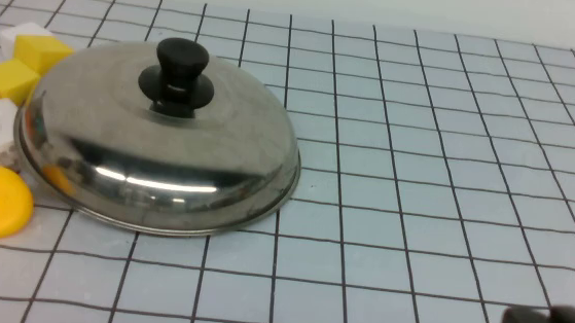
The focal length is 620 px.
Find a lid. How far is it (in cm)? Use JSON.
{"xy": [159, 137], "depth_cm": 43.2}
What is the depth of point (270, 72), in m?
0.63
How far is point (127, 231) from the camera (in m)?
0.44
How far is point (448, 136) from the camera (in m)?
0.59
